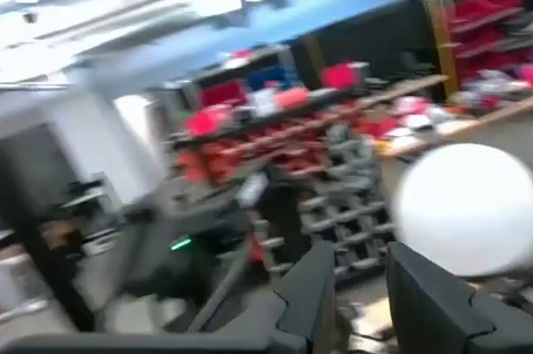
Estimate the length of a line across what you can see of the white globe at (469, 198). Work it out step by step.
Real span ≈ 17.5 cm
Edge pixels: (469, 144), (469, 276)
Span in the image = 276 - 144 = 132 px
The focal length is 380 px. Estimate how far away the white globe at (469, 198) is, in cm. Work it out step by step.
Depth = focal length · real span / span in the image = 380 · 17.5 / 132 = 50.4 cm
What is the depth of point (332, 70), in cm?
227.1
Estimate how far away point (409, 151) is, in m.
2.368
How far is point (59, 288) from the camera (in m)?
0.571
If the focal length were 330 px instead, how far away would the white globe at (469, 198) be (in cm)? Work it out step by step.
Depth = focal length · real span / span in the image = 330 · 17.5 / 132 = 43.8 cm
